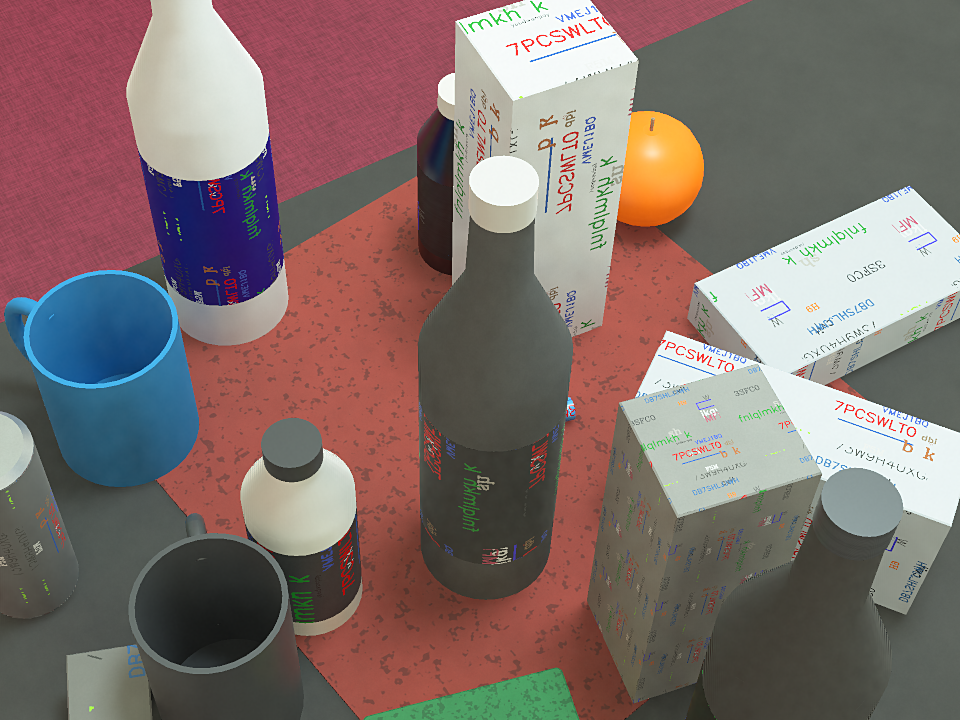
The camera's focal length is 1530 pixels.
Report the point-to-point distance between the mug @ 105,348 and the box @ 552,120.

That's roughly 31.5 cm.

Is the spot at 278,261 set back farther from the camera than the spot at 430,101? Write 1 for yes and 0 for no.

0

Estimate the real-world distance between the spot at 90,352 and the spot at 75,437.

Straight line: 7.2 cm.

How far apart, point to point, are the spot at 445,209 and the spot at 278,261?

It comes to 11.0 cm.

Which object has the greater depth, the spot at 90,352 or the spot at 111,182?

It's the spot at 111,182.

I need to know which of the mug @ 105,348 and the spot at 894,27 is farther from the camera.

Probably the spot at 894,27.

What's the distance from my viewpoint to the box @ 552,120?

Its depth is about 82.1 cm.

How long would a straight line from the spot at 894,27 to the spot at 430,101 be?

Approximately 107.8 cm.

